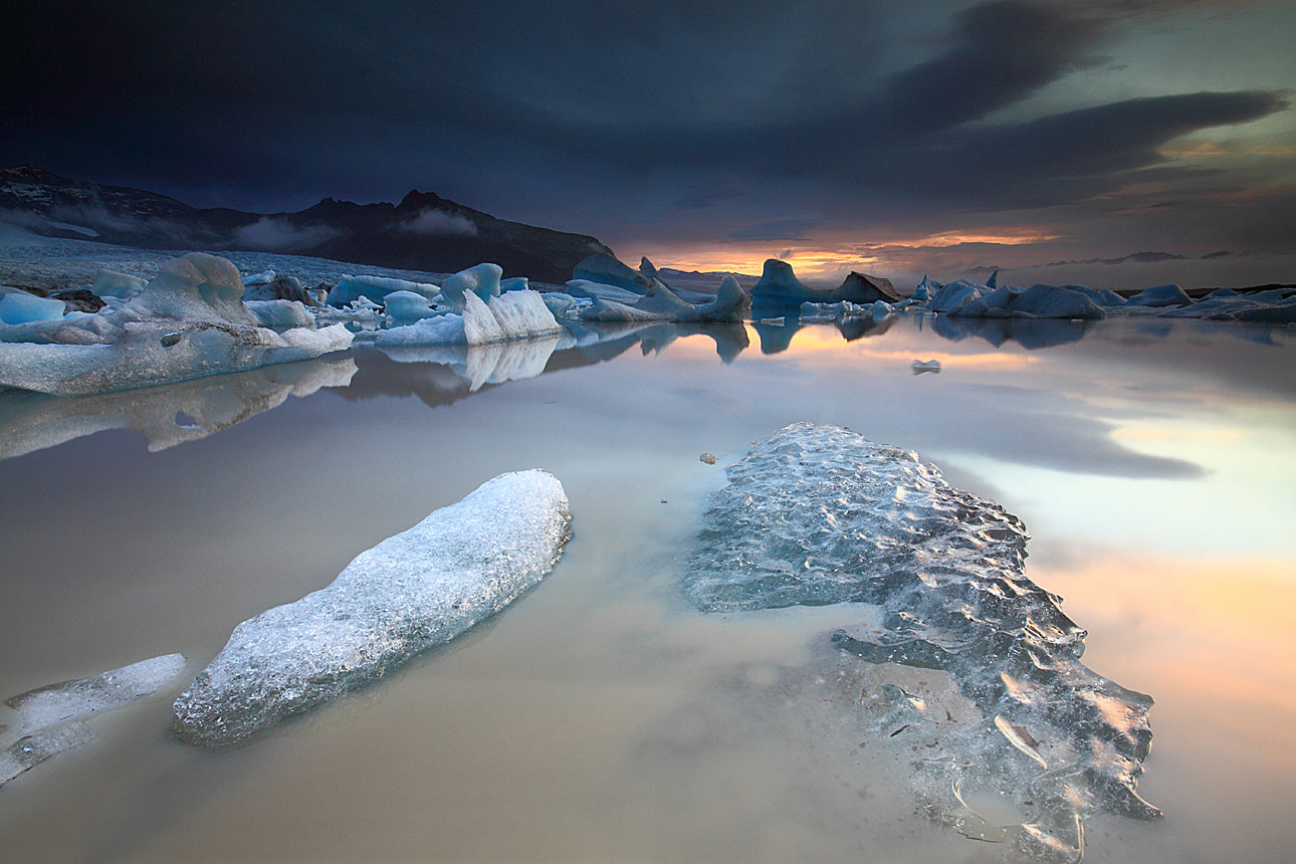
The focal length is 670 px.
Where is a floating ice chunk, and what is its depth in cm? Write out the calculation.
Position in the image: (383, 610)
Edges: (177, 730), (566, 497)
Apparent size = sqrt((566 - 177)**2 + (730 - 497)**2) = 453 px
Physical size ~ 95.0 cm
Distance from the camera = focal length * physical size / apparent size = 670 * 95.0 / 453 = 140.5 cm
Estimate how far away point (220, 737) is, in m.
1.125
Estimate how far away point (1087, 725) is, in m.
1.119
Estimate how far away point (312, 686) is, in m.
1.225
